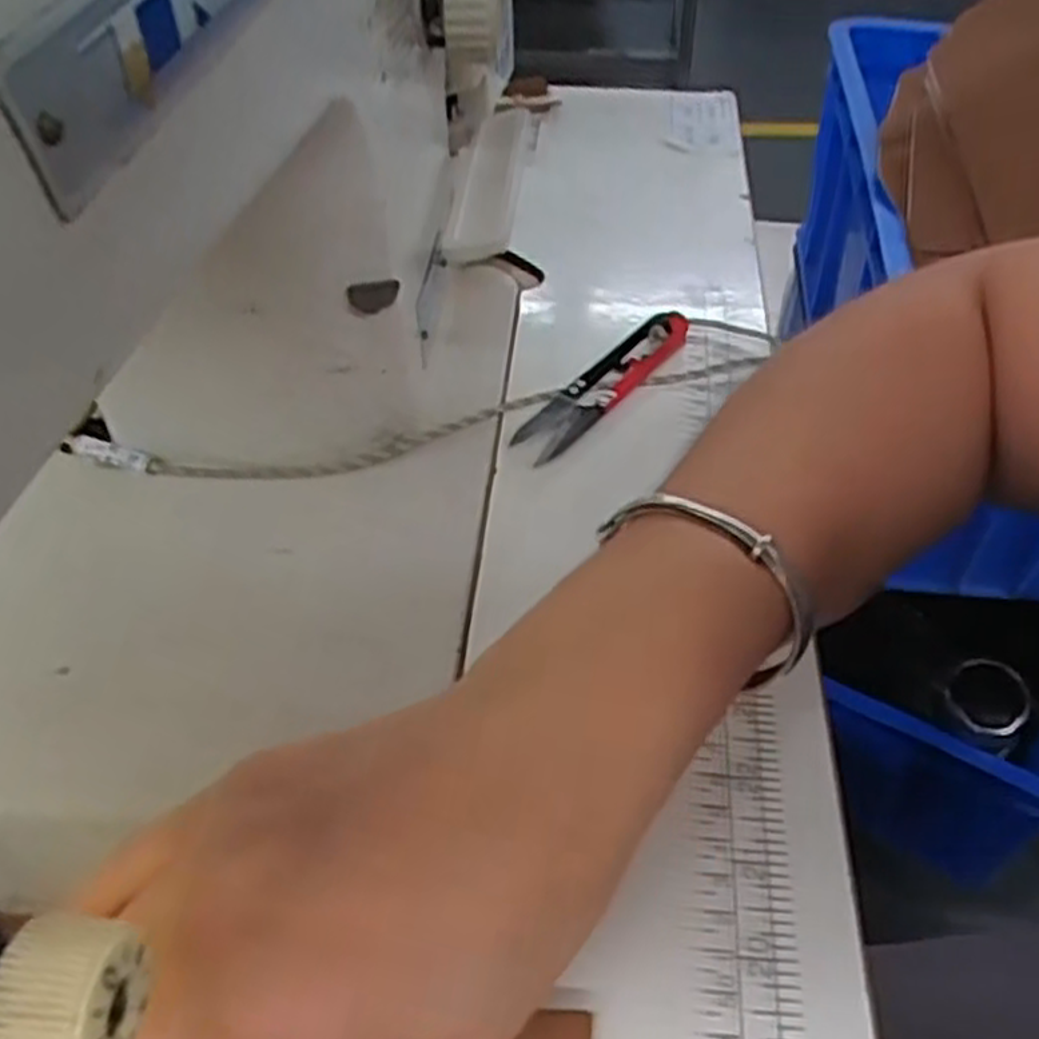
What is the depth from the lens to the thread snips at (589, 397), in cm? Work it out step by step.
Opposite edges: (516, 446), (671, 311)
Actual size across the line of sight ≈ 8.3 cm
Size in pixels = sqrt((671 - 516)^2 + (446 - 311)^2) = 206 px
Focal length ≈ 1000 px
Distance = focal length * actual size / size in pixels = 1000 * 8.3 / 206 = 40.3 cm
